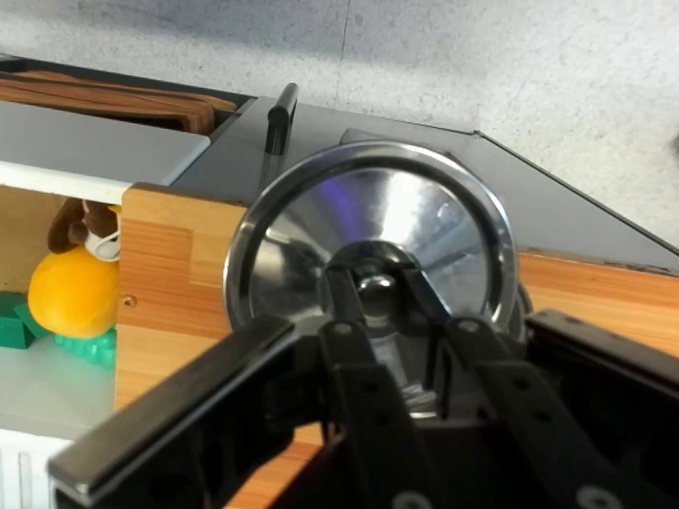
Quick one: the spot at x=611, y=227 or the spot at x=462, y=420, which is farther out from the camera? the spot at x=611, y=227
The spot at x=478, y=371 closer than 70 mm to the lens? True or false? false
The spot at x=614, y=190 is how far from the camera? 973 mm
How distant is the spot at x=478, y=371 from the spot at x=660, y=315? 215 mm
